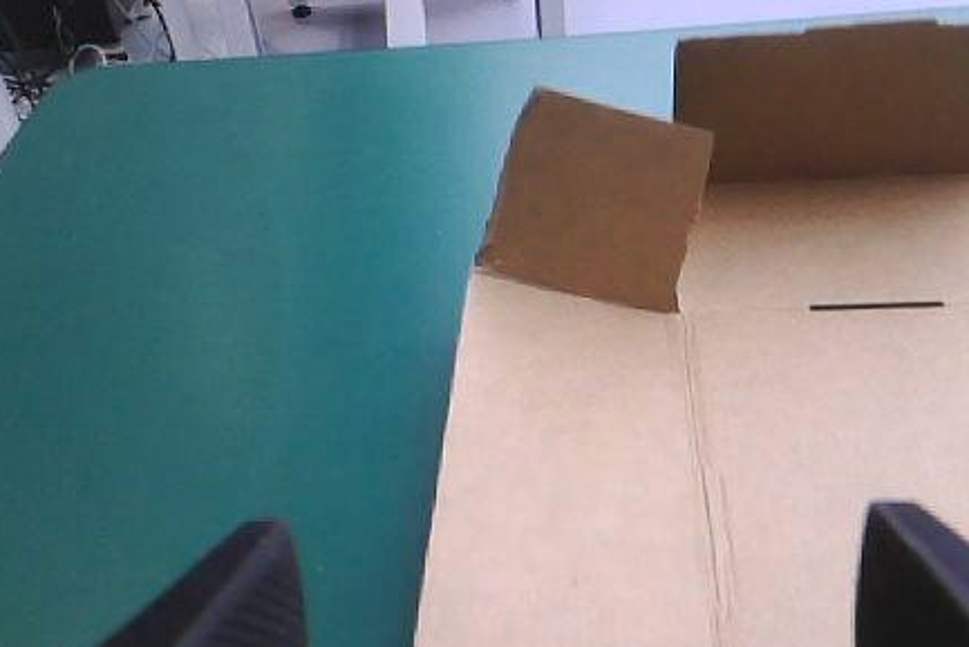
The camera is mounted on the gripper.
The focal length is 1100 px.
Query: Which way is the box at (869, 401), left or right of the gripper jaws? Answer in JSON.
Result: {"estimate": "right"}
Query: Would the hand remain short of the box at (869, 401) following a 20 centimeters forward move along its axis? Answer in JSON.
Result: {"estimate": true}
